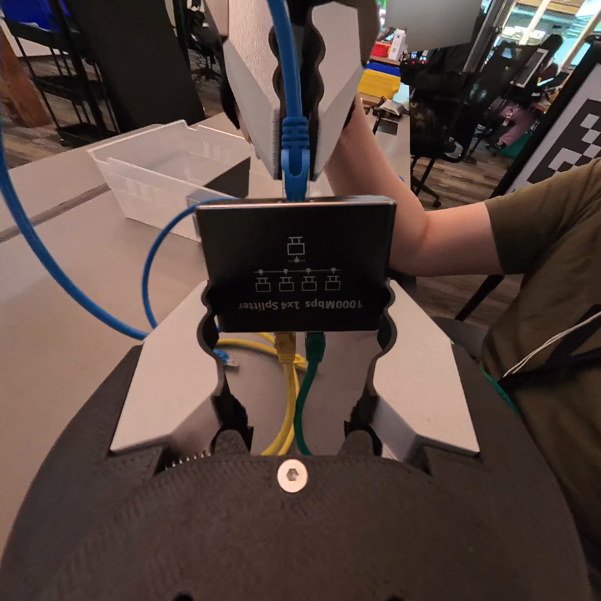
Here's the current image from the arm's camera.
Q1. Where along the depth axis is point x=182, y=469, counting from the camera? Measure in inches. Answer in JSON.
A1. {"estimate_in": 2.0}

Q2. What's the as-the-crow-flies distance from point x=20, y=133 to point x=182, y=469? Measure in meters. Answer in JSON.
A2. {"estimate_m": 3.316}

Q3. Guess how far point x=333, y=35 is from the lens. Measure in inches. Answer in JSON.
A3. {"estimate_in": 4.8}

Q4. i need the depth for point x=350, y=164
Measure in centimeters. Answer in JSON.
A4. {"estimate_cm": 27.2}

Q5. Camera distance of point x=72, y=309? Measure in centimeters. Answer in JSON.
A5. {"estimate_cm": 29.2}

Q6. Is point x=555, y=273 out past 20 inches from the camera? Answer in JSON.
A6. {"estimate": false}

